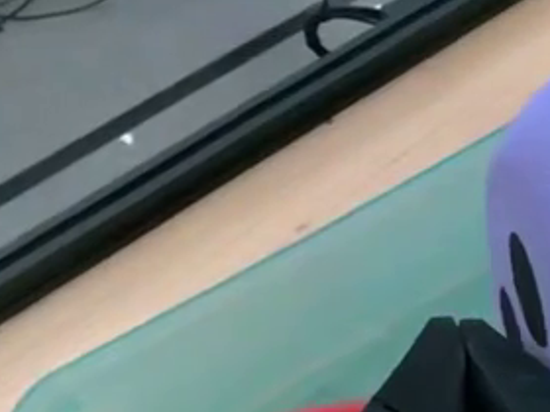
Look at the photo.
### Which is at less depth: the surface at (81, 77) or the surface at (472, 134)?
surface at (472, 134)

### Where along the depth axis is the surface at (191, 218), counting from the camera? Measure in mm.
253

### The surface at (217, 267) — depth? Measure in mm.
237

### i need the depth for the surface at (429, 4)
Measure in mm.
272

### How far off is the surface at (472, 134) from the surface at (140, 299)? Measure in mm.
138

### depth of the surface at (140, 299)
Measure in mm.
242

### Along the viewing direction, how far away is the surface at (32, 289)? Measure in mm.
258

